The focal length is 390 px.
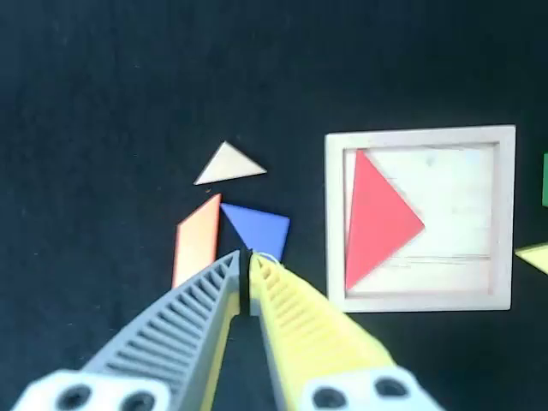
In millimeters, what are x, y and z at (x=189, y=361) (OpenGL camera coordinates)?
(-16, -34, -82)

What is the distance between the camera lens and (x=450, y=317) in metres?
0.267

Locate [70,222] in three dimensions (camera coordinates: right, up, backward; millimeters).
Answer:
(-135, -15, -273)

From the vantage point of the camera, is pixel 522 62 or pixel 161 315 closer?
pixel 161 315

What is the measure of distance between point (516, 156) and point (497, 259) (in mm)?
68

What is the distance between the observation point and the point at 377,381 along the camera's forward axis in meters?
0.074

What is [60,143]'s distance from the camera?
26.7 cm

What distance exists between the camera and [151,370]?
8.0 centimetres

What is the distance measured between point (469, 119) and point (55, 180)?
0.915 ft

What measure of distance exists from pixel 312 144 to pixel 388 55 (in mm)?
73

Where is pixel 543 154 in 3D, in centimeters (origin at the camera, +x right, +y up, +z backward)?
(18.0, 3.0, -25.1)

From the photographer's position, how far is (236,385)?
28.0cm

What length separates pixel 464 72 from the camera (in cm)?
24.8

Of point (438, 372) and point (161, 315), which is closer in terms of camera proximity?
point (161, 315)

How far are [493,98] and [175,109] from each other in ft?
0.675

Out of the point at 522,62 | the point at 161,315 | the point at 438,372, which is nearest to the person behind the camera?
the point at 161,315

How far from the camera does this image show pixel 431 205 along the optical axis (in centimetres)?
25.7

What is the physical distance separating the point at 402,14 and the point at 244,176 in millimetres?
142

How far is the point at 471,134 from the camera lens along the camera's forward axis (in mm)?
249

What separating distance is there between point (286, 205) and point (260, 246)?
0.032 meters

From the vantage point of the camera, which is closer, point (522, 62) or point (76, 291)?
point (522, 62)

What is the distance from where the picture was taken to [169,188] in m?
0.267

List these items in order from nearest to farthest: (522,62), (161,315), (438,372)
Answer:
(161,315), (522,62), (438,372)
